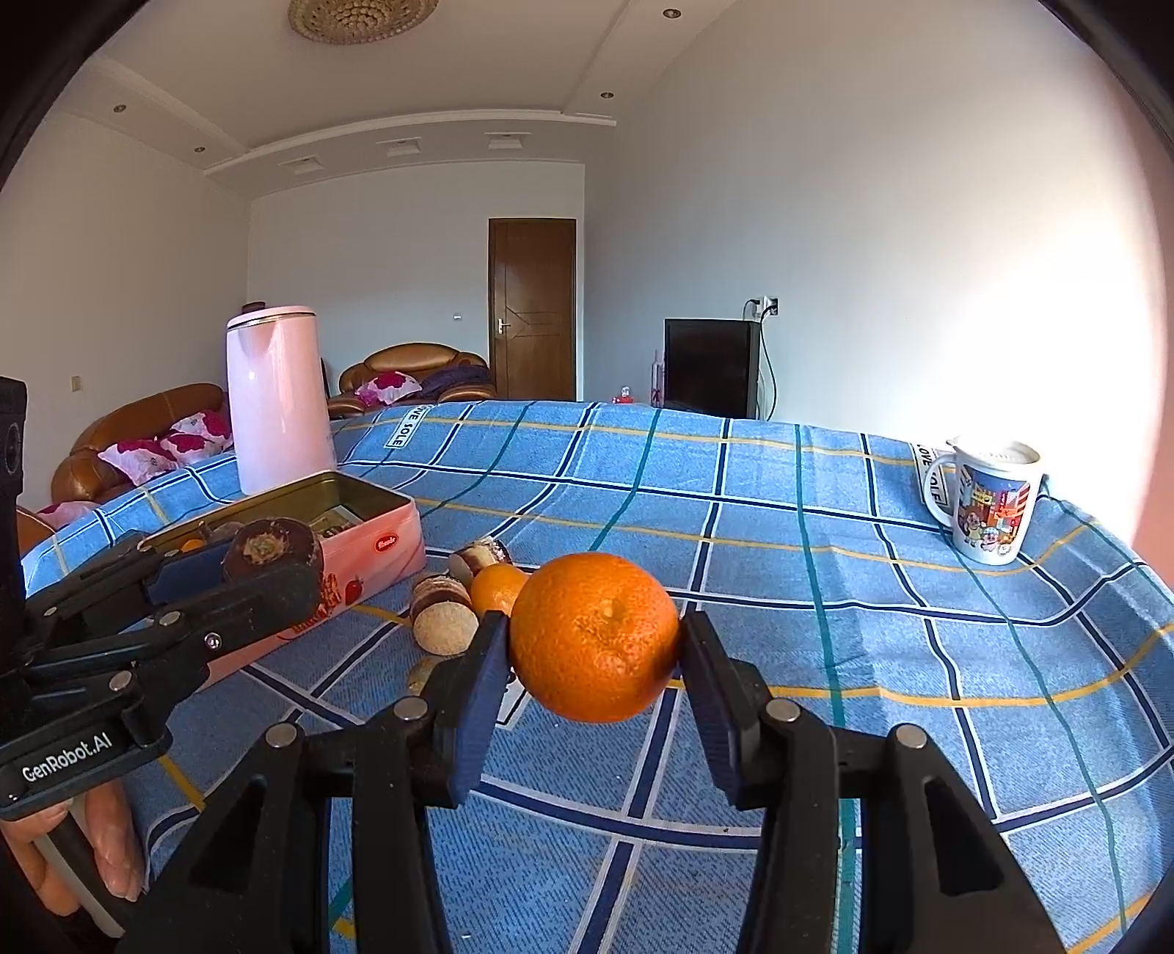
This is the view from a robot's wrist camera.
Please give distance of the orange at 593,624 from the pink tin box at 368,528. I need it in cm. Just the number.
Answer: 20.3
With the gripper opened to 2 centimetres, will the orange at 593,624 fit between the fingers?
Answer: Nope
distance camera the pink kettle
I need it in cm. Just the number.
Answer: 42.7
